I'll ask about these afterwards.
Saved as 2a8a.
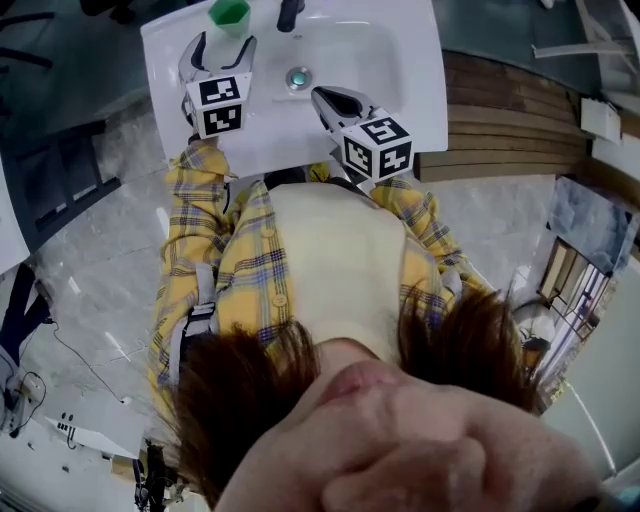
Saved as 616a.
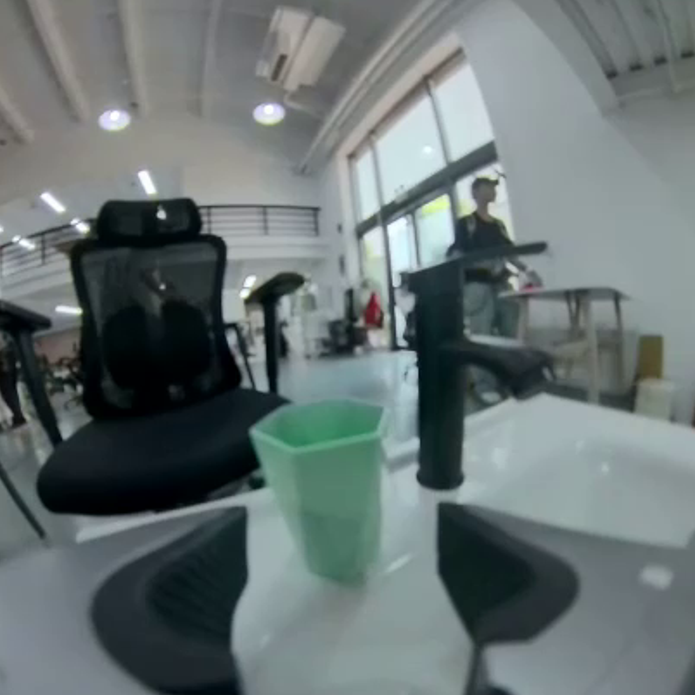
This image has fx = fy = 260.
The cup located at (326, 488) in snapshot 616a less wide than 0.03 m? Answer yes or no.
No.
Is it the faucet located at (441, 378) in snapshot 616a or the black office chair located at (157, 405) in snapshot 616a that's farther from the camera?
black office chair
